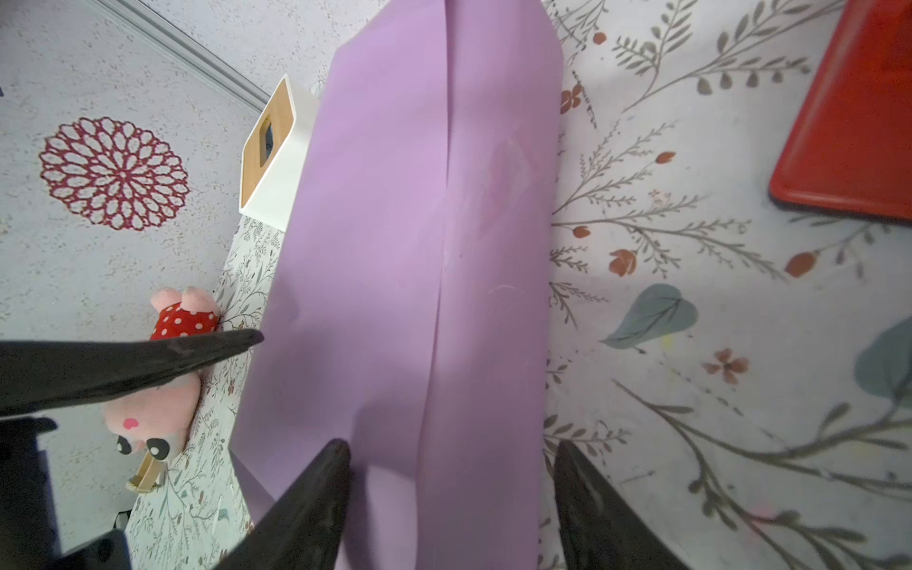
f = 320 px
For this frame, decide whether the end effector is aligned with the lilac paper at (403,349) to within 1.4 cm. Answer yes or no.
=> no
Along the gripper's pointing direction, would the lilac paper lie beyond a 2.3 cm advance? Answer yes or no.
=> no
